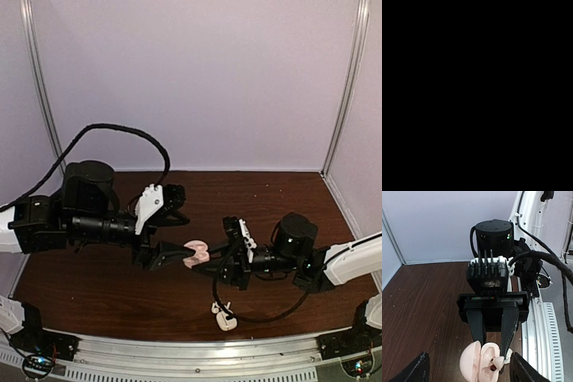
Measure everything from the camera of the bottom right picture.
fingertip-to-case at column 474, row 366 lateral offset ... Right: 6 mm
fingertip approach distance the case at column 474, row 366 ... 16 mm
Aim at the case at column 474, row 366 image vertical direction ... Down
